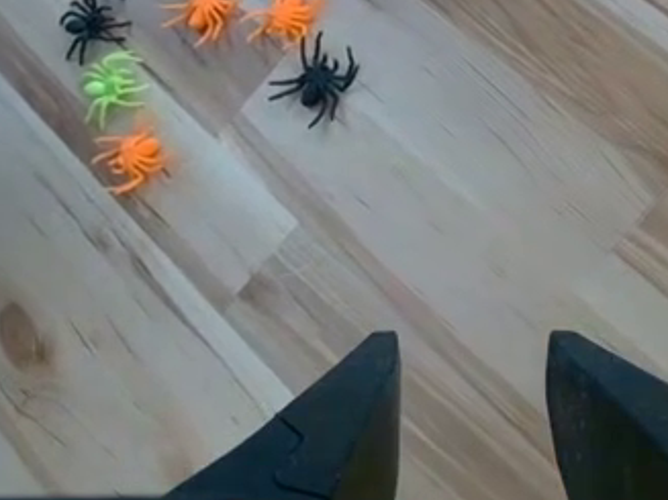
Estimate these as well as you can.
1. is the camera less than 40 centimeters away from the spot at (593, 52)
yep
2. Need depth of the spot at (327, 119) from the camera. No need to be exact.
24 centimeters
3. which of the spot at (178, 419) and the spot at (52, 139) does the camera see from farther away
the spot at (52, 139)
